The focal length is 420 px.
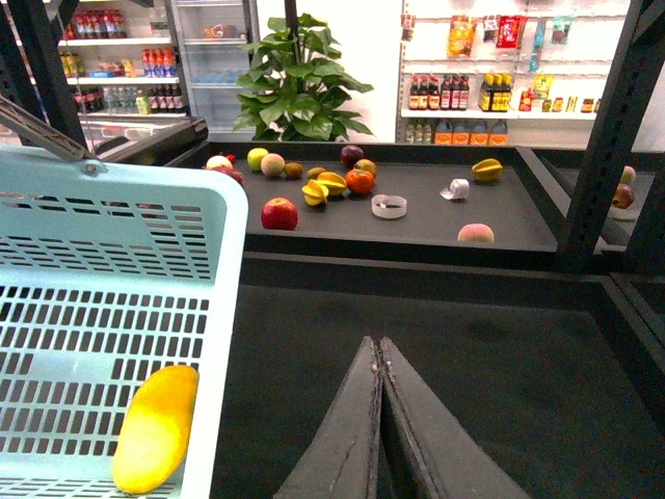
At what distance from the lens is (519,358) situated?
2.250 ft

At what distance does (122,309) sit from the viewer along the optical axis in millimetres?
482

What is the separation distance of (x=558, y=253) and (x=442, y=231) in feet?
1.028

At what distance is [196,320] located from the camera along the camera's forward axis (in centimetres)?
47.2

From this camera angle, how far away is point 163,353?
0.459 meters

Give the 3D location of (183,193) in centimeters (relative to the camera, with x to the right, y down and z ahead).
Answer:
(-12.6, -5.1, 34.5)

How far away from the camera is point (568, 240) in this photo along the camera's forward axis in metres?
0.768

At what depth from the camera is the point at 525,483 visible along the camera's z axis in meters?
0.507

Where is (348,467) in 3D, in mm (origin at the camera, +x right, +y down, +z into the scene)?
(2, 32, 62)

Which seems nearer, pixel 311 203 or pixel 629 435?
pixel 629 435

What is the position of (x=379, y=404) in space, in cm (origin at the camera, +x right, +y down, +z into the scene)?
(0.9, 2.8, 7.7)

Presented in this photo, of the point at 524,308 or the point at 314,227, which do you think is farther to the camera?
the point at 314,227

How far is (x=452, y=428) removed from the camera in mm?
69

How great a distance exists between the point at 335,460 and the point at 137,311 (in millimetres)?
479

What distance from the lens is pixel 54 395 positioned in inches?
17.83

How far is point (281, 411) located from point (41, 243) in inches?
14.81

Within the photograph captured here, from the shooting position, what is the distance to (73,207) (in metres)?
0.369

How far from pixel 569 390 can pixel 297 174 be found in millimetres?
1032

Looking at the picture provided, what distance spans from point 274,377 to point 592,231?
2.045 ft

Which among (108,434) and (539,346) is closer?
(108,434)

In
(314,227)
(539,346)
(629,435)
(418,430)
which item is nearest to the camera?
(418,430)

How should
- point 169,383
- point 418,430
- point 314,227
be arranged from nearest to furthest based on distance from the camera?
point 418,430, point 169,383, point 314,227

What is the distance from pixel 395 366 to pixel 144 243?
0.389 metres
